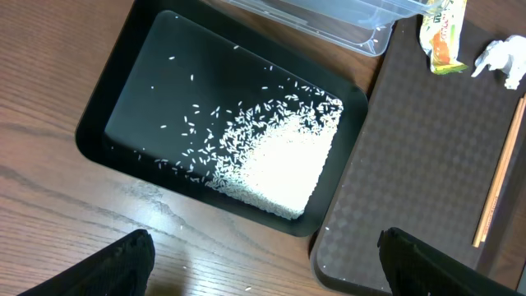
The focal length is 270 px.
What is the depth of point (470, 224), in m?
0.40
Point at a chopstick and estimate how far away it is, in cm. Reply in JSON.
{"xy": [491, 198], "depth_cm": 40.8}
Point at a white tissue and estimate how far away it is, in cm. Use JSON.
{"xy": [503, 56], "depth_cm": 37.8}
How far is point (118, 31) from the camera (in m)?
0.29
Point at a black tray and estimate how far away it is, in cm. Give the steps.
Pixel: (194, 34)
Opposite edges: (106, 65), (345, 162)
Size in pixels = sqrt((345 - 106)**2 + (162 - 65)**2) = 258 px
True size ~ 30.0 cm
Distance = focal length * true size / size in pixels = 270 * 30.0 / 258 = 31.4 cm
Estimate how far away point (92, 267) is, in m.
0.07
